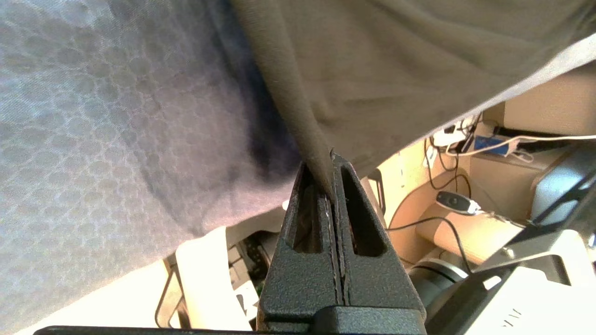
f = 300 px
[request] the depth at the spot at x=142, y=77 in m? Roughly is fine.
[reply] 0.11 metres
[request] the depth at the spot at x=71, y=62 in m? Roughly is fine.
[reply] 0.10 metres
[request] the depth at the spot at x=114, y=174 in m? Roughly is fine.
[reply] 0.12 metres
